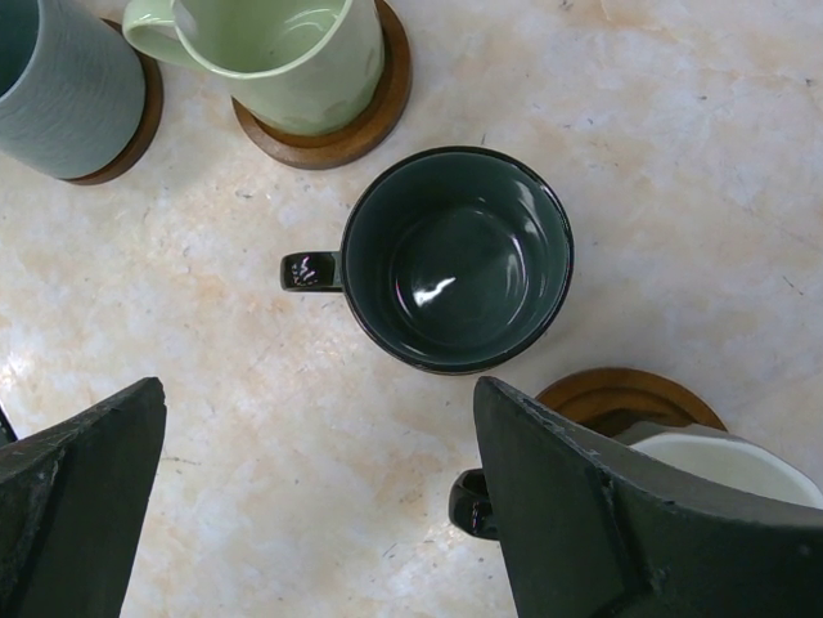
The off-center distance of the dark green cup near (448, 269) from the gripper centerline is 6.6 cm to the right.
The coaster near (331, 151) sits 32.0 cm from the camera.
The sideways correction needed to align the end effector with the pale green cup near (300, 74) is 1.0 cm to the left.
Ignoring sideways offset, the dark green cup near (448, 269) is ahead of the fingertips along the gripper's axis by 13.1 cm.
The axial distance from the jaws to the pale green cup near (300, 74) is 15.5 cm.
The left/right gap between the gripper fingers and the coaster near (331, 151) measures 0.3 cm to the right.
